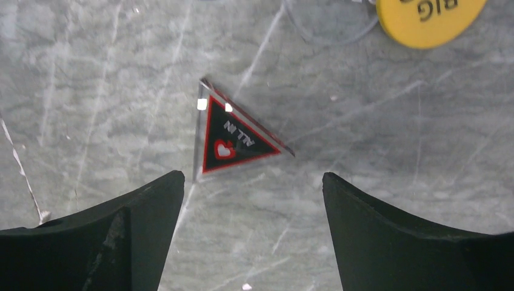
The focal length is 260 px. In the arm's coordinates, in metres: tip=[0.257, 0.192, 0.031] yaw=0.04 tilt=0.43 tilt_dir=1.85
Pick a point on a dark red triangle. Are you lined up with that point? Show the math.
Dark red triangle: at (236, 145)
Where the gripper would land: (256, 158)
Gap right in the picture ≈ -0.012 m
Gap up in the picture ≈ 0.008 m
Picture right, in the arm's axes = (cos(yaw), sin(yaw)) = (cos(0.04), sin(0.04)) = (0.999, 0.040)
Picture up, in the arm's axes = (-sin(yaw), cos(yaw)) = (-0.040, 0.999)
Move = gap right × picture right + gap up × picture up = -0.012 × (0.999, 0.040) + 0.008 × (-0.040, 0.999) = (-0.012, 0.008) m
Goal = tip + move = (0.257, 0.192) + (-0.012, 0.008) = (0.245, 0.200) m
Length of the move = √((-0.012)² + 0.008²) = 0.014 m
Lined up (within 0.02 m)? 0.014 < 0.02, so yes
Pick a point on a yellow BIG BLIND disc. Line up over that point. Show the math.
Yellow BIG BLIND disc: at (422, 22)
Where the gripper would land: (256, 158)
Gap right in the picture ≈ 0.079 m
Gap up in the picture ≈ 0.080 m
Picture right, in the arm's axes = (cos(yaw), sin(yaw)) = (cos(0.04), sin(0.04)) = (0.999, 0.040)
Picture up, in the arm's axes = (-sin(yaw), cos(yaw)) = (-0.040, 0.999)
Move = gap right × picture right + gap up × picture up = 0.079 × (0.999, 0.040) + 0.080 × (-0.040, 0.999) = (0.076, 0.083) m
Goal = tip + move = (0.257, 0.192) + (0.076, 0.083) = (0.333, 0.275) m
Length of the move = √(0.076² + 0.083²) = 0.113 m
Lined up before the move (within 0.02 m)? 0.113 ≥ 0.02, so no
